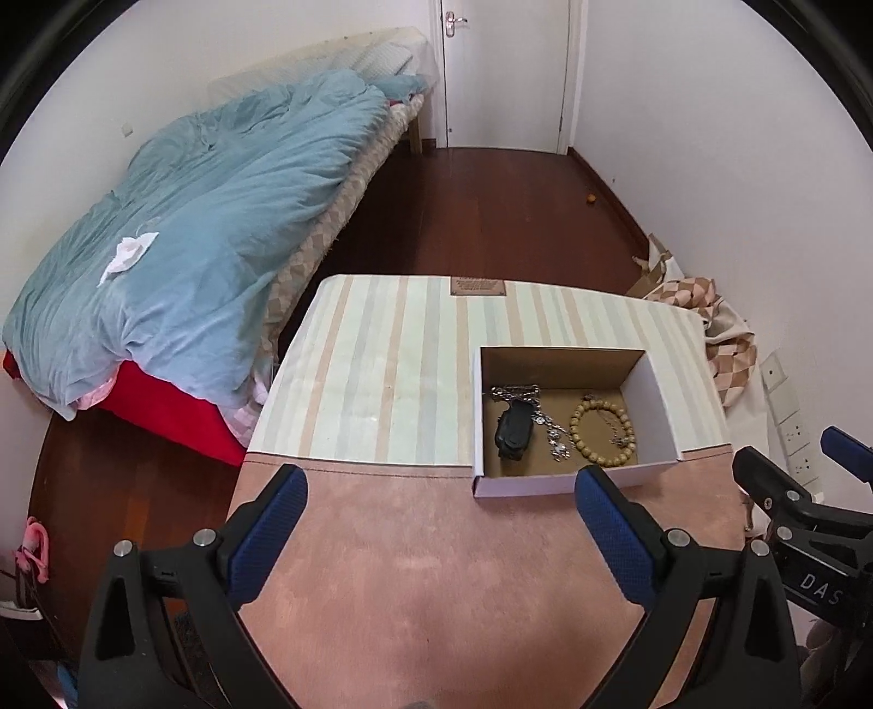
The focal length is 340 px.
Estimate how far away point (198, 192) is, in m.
0.49
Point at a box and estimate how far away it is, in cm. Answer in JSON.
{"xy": [622, 377], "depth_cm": 32.6}
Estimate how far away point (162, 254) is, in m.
0.30
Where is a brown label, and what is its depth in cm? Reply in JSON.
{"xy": [462, 286], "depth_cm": 44.7}
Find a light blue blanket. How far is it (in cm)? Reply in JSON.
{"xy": [232, 185], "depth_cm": 40.9}
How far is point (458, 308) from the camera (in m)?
0.42
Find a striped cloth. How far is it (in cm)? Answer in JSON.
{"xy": [374, 382], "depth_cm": 36.4}
